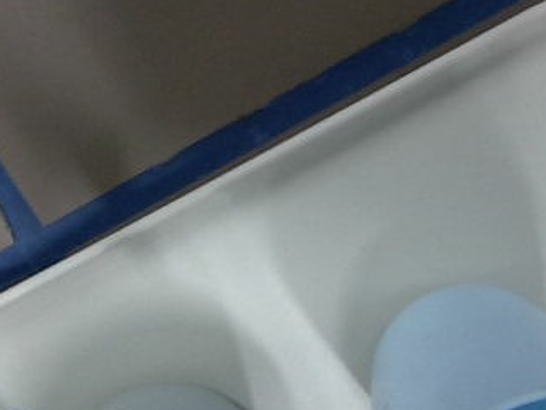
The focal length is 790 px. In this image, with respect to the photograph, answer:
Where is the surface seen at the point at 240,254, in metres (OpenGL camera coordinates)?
(-0.009, -0.014, -0.233)

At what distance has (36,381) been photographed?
0.790 feet

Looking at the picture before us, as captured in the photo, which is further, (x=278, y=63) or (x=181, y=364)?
(x=181, y=364)

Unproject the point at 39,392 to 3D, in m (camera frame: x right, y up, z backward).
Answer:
(-0.069, -0.056, -0.242)

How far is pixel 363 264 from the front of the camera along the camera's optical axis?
9.25 inches

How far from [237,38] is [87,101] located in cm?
4.6

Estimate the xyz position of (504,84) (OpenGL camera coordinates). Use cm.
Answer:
(6.6, 3.4, -22.1)

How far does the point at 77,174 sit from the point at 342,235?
0.257 ft

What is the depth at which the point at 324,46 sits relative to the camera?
0.220m

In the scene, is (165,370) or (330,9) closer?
(330,9)

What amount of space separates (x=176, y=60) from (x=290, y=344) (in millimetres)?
91

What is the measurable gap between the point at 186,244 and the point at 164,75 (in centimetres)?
4.9

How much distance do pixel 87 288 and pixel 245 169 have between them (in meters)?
0.059

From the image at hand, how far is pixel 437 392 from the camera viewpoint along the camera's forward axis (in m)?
0.187

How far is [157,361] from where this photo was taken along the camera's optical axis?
9.48 inches

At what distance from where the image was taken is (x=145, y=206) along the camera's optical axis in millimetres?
231

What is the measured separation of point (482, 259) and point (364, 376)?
0.166 ft

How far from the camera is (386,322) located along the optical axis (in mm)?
240

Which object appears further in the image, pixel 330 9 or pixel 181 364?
pixel 181 364

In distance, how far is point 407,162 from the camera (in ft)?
0.744

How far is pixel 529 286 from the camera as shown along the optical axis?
0.783 ft
